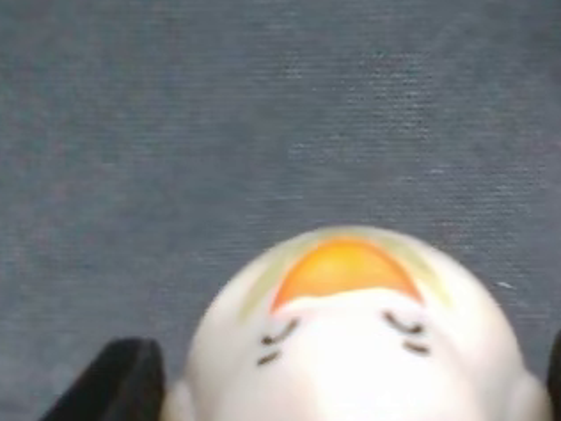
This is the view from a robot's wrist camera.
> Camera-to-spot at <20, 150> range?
That's 0.323 metres.
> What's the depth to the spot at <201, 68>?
Approximately 0.313 metres.
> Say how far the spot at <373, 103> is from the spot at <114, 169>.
Somewhere around 0.079 metres.
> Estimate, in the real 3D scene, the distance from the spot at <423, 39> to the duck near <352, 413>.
Just about 0.222 metres.
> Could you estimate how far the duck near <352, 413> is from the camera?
Somewhere near 0.100 metres.
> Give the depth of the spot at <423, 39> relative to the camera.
Its depth is about 0.308 metres.
